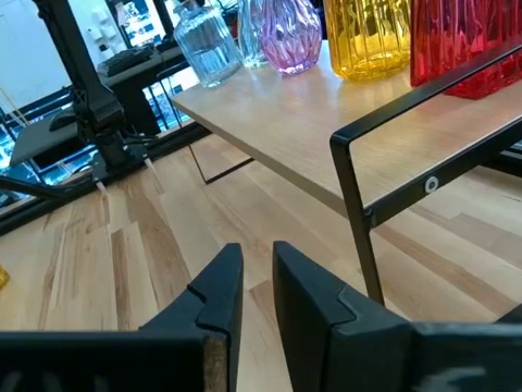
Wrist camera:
The Euclidean distance from the gripper fingertips to the ribbed purple vase @ 293,33 is 12 inches.
Along the gripper's pointing direction, the red vase @ 461,27 lies ahead of the fingertips by 4 inches.
To point straight at the red vase @ 461,27, the robot's hand shifts in its camera picture up.
In the photo, the red vase @ 461,27 is found to the right of the gripper.
